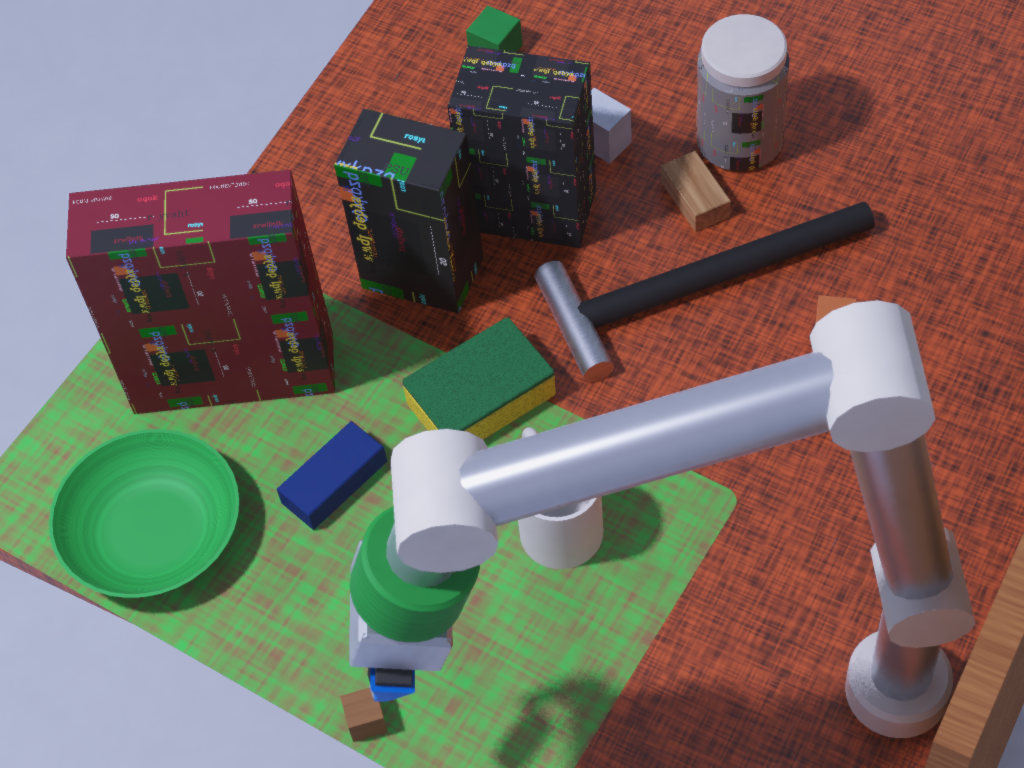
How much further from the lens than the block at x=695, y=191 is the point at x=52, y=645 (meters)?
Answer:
0.78 m.
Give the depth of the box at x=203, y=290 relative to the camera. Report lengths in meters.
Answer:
1.49 m.
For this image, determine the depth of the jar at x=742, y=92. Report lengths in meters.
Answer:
1.63 m.
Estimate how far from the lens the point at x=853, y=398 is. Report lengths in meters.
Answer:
1.04 m.
